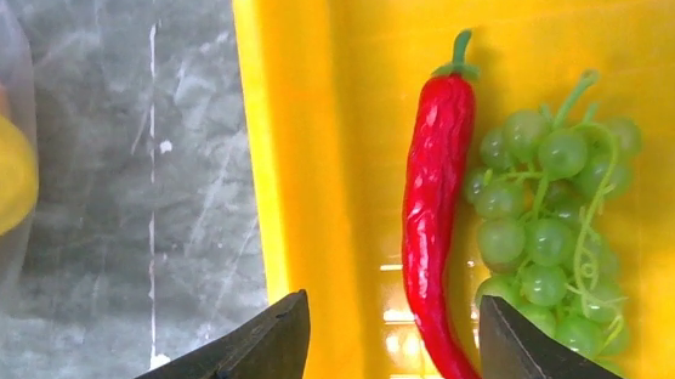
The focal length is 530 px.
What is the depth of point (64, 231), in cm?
30.7
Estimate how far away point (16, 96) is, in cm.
29.6
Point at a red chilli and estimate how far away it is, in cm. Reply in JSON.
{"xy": [442, 131], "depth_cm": 21.5}
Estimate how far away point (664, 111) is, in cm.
21.9
